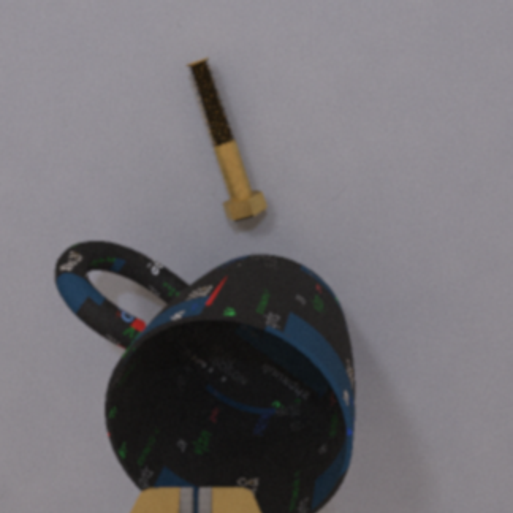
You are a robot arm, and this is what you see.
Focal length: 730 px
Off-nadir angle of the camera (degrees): 22
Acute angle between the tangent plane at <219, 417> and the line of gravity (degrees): 8
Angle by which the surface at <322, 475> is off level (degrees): 88
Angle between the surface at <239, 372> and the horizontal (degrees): 0
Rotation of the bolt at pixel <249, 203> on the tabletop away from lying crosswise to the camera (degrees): 72
